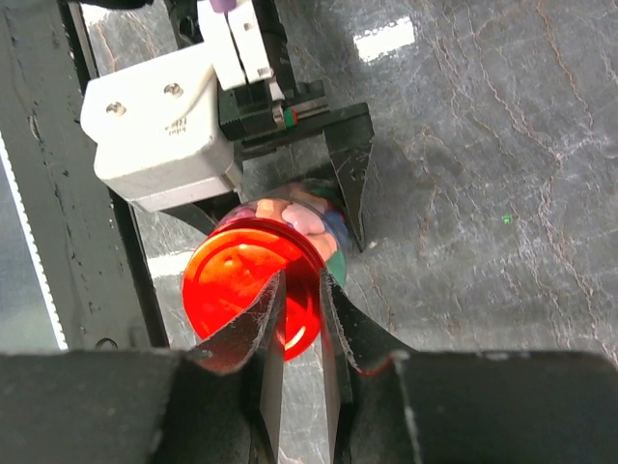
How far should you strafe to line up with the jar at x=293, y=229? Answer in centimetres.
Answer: I'd say 0.4 cm to the left.
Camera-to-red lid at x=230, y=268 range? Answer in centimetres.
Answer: The camera is 15.5 cm from the red lid at x=230, y=268.
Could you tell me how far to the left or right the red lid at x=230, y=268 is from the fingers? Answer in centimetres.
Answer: It's 2.9 cm to the left.
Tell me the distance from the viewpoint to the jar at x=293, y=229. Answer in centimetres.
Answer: Close to 15.7 cm.
